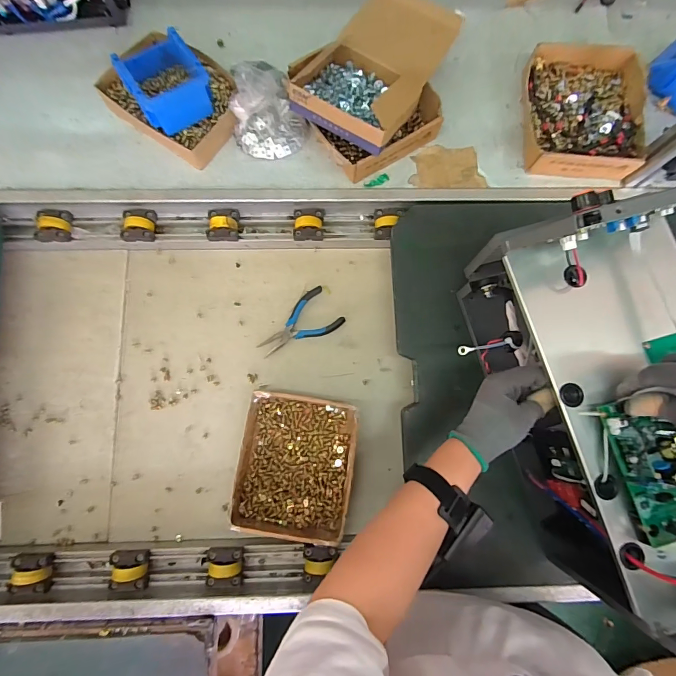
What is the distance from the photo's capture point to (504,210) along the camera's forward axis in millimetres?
611

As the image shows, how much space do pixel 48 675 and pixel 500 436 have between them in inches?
26.71

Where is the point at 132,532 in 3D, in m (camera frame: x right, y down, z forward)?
(-0.339, 0.321, 0.642)

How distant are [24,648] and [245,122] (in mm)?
834

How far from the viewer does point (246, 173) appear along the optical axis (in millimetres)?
685

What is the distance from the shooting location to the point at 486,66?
73.4 centimetres

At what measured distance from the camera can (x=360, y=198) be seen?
2.240 ft

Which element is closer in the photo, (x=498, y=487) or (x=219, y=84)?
(x=498, y=487)

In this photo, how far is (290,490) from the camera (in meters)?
0.644

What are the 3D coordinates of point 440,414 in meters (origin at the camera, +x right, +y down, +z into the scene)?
(0.159, 0.119, 0.607)

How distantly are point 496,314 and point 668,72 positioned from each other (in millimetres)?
551

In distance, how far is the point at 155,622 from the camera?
548 mm

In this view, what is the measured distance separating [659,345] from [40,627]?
872 mm

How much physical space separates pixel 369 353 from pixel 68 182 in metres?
0.591

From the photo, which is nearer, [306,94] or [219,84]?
[306,94]

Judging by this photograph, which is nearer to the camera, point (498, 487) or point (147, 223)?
point (498, 487)

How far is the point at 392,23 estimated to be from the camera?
0.639 metres

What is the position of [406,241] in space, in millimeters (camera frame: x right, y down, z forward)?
(115, -161, 648)

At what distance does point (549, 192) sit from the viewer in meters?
0.671

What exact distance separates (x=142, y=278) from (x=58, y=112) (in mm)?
312

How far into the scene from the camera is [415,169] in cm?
68.1
